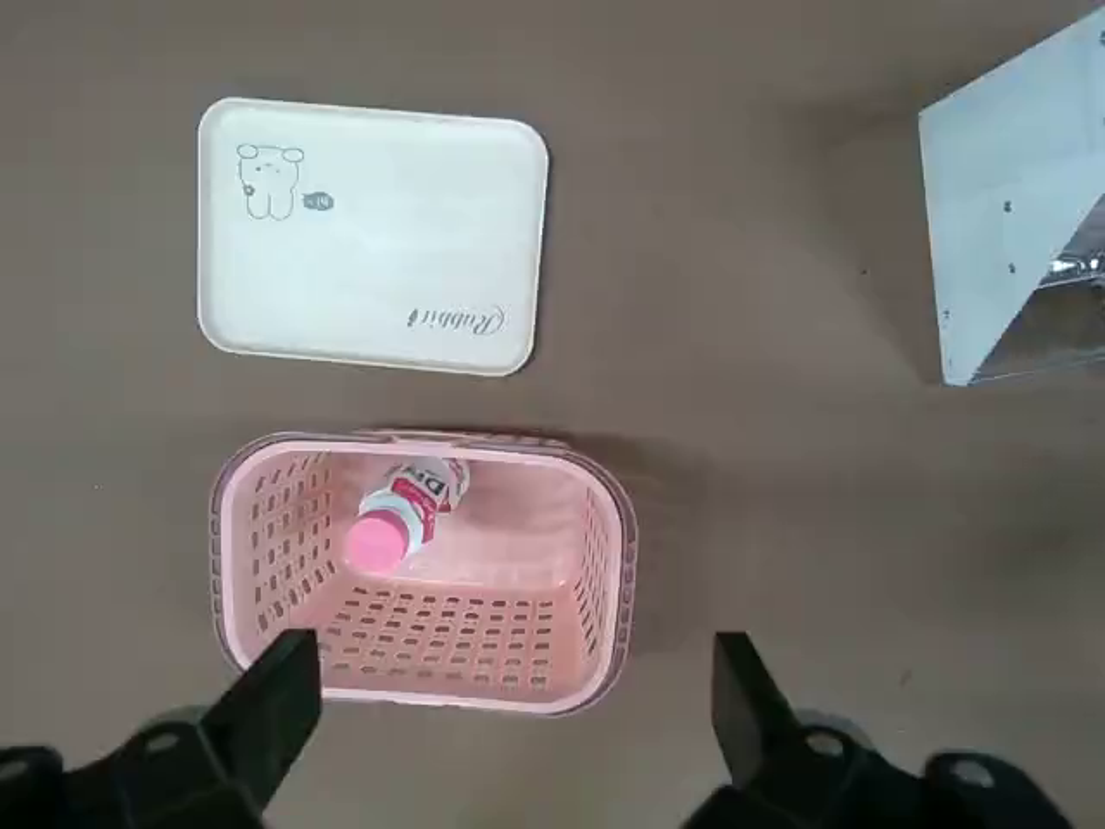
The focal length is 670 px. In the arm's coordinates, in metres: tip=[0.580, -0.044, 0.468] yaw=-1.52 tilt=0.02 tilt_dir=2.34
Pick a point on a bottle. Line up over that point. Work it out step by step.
Bottle: pixel (423, 487)
Where the gripper would land: (563, 407)
Error right in the image ≈ -0.102 m
Error up in the image ≈ -0.044 m
Image right, in the arm's axes = (cos(yaw), sin(yaw)) = (cos(-1.52), sin(-1.52)) = (0.051, -0.999)
Image up, in the arm's axes = (-sin(yaw), cos(yaw)) = (0.999, 0.051)
Move = error right · image right + error up · image up = -0.102 · (0.051, -0.999) + (-0.044) · (0.999, 0.051) = (-0.049, 0.100) m
Target = tip + move = (0.580, -0.044) + (-0.049, 0.100) = (0.531, 0.056) m
Length of the move = √((-0.049)² + 0.100²) = 0.111 m
Lined up to begin with (within 0.02 m)? 0.111 ≥ 0.02, so no
